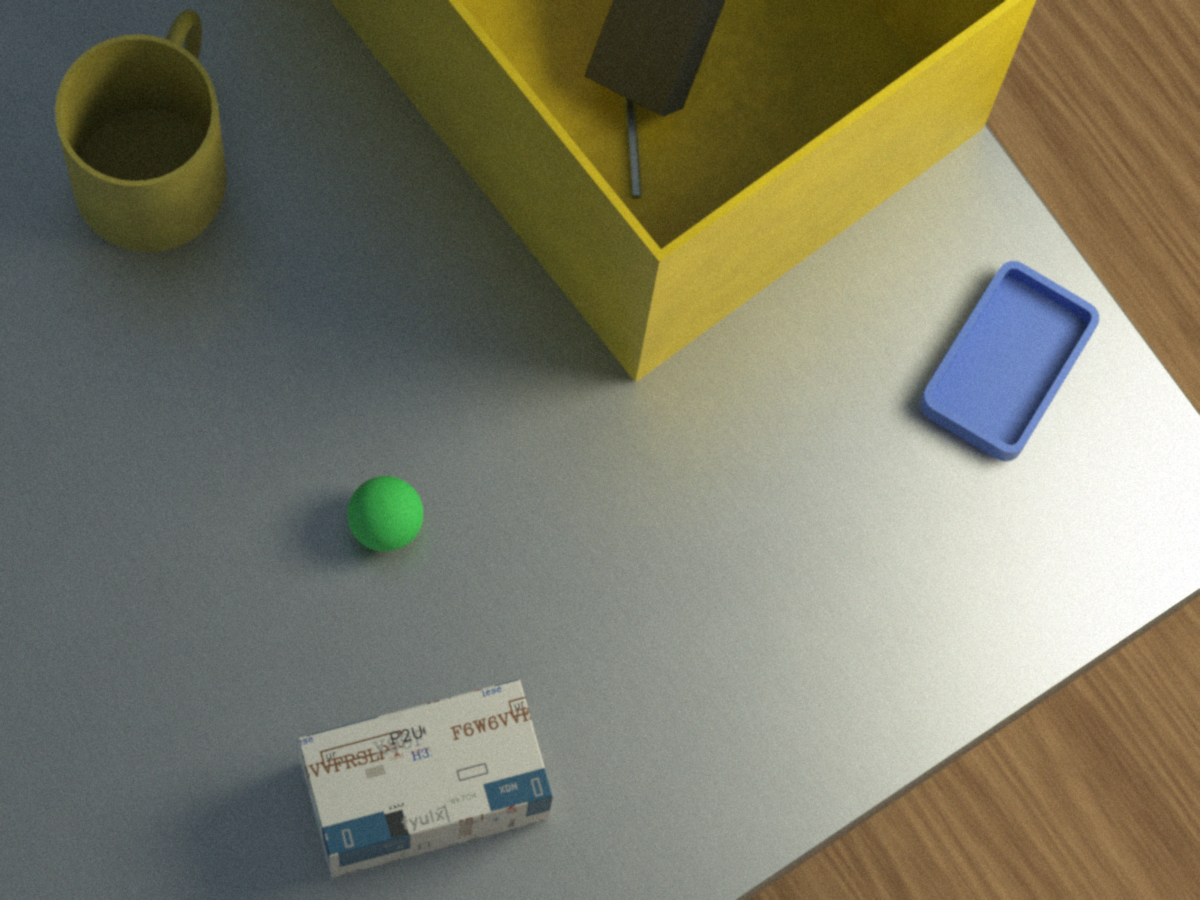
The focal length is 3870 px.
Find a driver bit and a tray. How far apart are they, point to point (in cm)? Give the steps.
Driver bit: pixel (632, 148), depth ≈ 225.8 cm
Tray: pixel (1009, 361), depth ≈ 224.0 cm
Gap in the image plane ≈ 25.1 cm
Depth gap = 225.8 − 224.0 = 1.8 cm
Total distance = √(gap in the image plane² + depth gap²) = √(25.1² + 1.8²) = 25.2 cm
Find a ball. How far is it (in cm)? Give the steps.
Pixel: (385, 513)
Opposite edges: (347, 514), (422, 514)
Apparent size = 422 − 347 = 75 px
Physical size ≈ 4.2 cm
Depth = focal length × physical size / apparent size = 3870 × 4.2 / 75 = 216.7 cm
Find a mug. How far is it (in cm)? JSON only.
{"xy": [144, 135], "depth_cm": 225.1}
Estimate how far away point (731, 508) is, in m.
2.211
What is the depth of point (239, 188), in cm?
224.9
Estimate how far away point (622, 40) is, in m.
2.230
